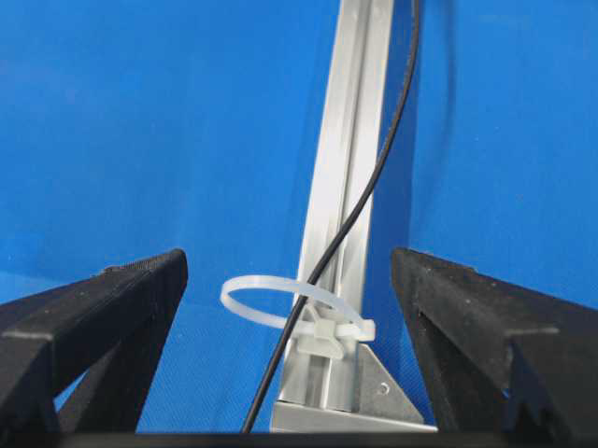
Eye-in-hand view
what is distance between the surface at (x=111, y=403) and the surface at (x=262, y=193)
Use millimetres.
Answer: Approximately 204 millimeters.
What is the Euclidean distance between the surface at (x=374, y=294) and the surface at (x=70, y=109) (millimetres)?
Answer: Straight line: 193 millimeters.
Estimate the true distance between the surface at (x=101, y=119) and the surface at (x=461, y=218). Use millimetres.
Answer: Close to 198 millimeters.
